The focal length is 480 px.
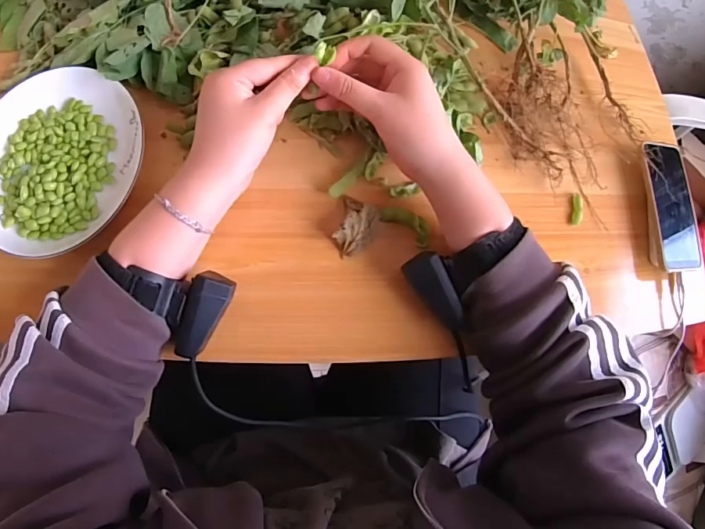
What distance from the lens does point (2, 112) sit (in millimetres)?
384

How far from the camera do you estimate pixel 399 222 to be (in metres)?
0.433

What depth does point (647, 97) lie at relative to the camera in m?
0.523

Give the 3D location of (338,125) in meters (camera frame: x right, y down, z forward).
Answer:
(-0.011, -0.129, 0.437)

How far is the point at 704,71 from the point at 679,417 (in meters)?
0.834

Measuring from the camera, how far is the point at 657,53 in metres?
0.900

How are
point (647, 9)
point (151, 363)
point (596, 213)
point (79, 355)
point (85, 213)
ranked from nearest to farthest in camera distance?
point (79, 355), point (151, 363), point (85, 213), point (596, 213), point (647, 9)

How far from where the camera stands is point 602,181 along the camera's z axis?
1.577 feet

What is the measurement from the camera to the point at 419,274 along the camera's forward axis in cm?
40.4

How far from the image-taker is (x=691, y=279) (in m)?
0.450

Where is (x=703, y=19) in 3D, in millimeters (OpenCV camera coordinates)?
(801, -491, 746)

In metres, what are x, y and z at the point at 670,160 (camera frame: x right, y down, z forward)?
(0.385, -0.108, 0.473)

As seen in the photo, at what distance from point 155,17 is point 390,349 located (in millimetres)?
398

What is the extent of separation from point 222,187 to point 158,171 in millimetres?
122

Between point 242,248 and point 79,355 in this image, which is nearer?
point 79,355

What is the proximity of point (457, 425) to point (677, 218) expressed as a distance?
1.150ft

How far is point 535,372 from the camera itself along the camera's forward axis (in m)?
0.358

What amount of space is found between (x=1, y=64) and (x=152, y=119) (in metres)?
0.238

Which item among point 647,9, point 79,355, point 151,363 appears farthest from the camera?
point 647,9

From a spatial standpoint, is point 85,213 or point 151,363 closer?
point 151,363

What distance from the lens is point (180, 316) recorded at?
0.357 metres

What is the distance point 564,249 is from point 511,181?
90 mm

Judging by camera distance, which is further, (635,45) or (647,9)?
(647,9)
